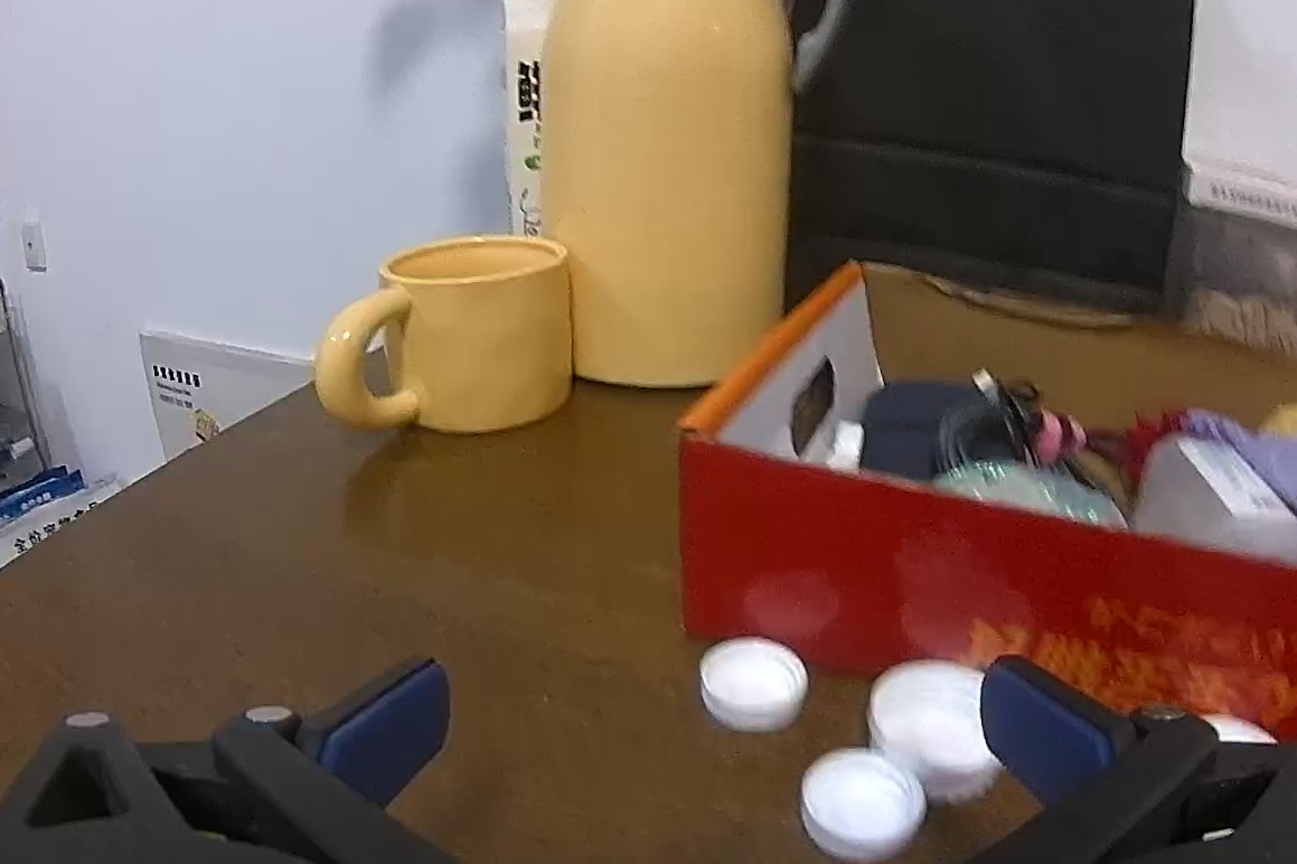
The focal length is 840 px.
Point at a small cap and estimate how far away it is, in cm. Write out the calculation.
Position in the image: (755, 682)
Edges: (701, 684), (806, 684)
Apparent size = 806 - 701 = 105 px
Real size ~ 2.9 cm
Distance = focal length * real size / apparent size = 840 * 2.9 / 105 = 23.2 cm
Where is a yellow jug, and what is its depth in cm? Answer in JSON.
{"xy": [668, 81], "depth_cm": 37.4}
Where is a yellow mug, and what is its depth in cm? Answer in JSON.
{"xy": [476, 313], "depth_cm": 36.3}
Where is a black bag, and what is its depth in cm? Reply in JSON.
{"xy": [992, 116], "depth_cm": 46.0}
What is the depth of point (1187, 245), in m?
0.45
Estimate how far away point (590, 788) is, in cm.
20.2
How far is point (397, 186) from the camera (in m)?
0.76
